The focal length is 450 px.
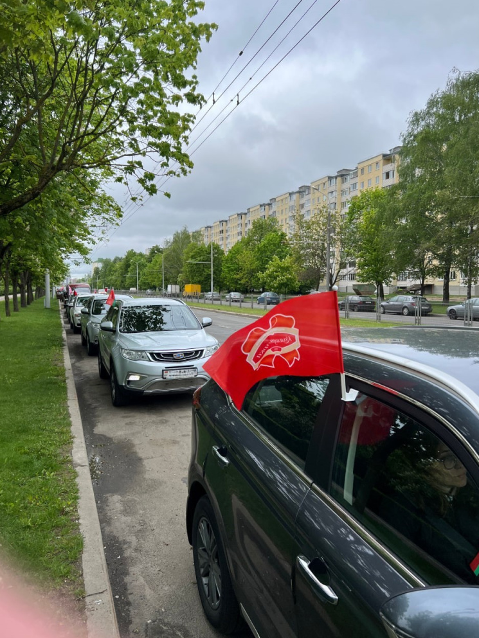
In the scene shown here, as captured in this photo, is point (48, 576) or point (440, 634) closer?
point (440, 634)

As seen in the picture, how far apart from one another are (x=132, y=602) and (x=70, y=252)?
1776 cm

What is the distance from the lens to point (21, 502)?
12.1 feet

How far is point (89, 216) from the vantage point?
52.5ft

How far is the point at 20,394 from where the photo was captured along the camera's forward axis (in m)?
7.35

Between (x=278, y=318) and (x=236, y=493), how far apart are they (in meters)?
0.87

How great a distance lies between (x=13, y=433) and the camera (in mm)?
5380

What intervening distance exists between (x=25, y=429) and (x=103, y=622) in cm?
364

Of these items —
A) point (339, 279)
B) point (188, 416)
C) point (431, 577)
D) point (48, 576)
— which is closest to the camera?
point (431, 577)

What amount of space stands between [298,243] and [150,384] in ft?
134

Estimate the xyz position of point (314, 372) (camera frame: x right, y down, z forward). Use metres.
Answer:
(0.30, 0.21, 1.80)

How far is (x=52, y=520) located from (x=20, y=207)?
6689 millimetres

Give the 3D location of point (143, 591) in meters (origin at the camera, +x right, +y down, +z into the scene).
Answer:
(-0.62, 1.74, 2.90)

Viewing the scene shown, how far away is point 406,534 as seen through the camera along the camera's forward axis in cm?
142

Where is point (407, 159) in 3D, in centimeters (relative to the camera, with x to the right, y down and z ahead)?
(1438, -1361, 3879)

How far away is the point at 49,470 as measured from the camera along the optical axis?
14.3ft

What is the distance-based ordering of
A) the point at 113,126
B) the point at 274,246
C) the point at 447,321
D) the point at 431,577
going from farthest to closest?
1. the point at 274,246
2. the point at 447,321
3. the point at 113,126
4. the point at 431,577

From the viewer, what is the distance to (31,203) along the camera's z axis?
941 centimetres

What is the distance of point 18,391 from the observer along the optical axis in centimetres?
757

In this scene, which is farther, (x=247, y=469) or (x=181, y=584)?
(x=181, y=584)

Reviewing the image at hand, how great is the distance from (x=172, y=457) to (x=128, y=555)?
1896 mm

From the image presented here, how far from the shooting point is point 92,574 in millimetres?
2856

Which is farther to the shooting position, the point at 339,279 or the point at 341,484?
the point at 339,279
